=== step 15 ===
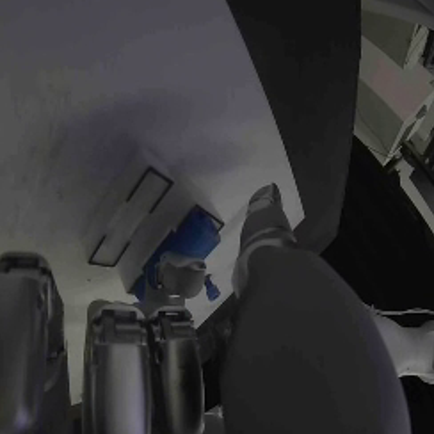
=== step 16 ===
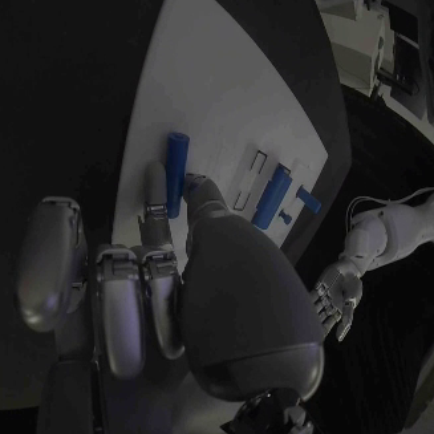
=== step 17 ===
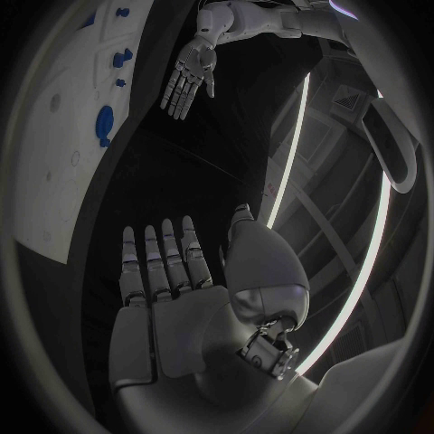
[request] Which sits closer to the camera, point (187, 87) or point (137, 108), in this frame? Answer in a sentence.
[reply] Between point (137, 108) and point (187, 87), the nearer to the camera turns out to be point (187, 87).
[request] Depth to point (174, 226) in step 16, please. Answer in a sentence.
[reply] The distance between the lens and point (174, 226) in step 16 is 16.3 centimetres.
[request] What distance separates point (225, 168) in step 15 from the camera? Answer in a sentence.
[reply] The camera sees point (225, 168) in step 15 at a depth of 16.3 centimetres.
